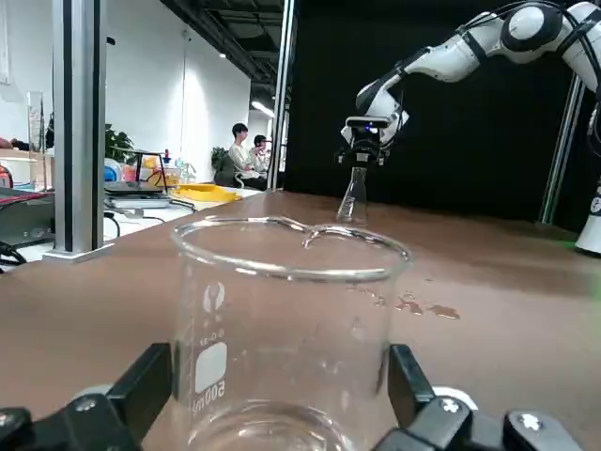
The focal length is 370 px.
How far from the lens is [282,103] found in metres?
1.521

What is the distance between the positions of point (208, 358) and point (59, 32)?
0.433 meters

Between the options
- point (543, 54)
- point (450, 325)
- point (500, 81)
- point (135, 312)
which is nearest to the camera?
point (135, 312)

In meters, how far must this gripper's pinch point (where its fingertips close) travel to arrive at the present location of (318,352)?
0.016

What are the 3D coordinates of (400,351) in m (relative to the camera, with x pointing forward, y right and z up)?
(0.128, 0.035, -0.043)

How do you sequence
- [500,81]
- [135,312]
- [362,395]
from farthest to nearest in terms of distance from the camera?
[500,81]
[135,312]
[362,395]

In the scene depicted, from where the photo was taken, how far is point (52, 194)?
20.50 inches

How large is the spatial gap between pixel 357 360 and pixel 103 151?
42.0 cm

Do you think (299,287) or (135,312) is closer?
(299,287)

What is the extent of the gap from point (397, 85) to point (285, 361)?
3.167ft

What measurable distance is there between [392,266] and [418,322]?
14.9 centimetres

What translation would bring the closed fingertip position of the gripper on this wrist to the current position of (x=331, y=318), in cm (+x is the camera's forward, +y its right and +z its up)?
(0.3, 2.1, 1.2)

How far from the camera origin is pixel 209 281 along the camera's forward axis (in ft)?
0.478

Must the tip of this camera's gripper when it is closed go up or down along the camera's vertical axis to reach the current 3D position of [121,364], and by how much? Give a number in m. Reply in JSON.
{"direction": "down", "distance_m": 0.042}

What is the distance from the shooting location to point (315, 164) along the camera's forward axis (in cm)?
157.3

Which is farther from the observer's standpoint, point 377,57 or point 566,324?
point 377,57

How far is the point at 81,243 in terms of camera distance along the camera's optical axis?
0.441 metres

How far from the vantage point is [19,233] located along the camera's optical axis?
0.476m

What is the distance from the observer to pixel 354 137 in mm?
903

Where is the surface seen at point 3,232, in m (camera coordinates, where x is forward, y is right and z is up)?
(0.449, -0.372, -0.002)

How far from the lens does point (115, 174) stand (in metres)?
1.089

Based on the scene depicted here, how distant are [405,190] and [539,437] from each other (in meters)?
1.522

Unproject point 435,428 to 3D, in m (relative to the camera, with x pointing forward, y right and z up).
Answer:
(0.086, 0.032, -0.047)

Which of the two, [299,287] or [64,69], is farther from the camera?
[64,69]

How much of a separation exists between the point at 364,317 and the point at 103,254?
0.421 m

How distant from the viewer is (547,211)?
1.477m

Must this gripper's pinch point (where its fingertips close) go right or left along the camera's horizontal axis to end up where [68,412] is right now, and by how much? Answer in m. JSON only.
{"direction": "left", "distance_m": 0.052}
